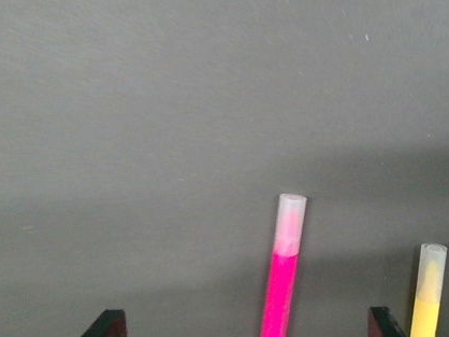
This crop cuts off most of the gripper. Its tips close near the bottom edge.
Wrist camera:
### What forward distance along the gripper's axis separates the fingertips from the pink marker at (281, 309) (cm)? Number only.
9.9

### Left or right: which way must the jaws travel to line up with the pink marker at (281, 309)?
right

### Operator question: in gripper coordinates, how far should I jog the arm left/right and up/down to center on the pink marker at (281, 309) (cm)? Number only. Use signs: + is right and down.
[1.5, 3.0]

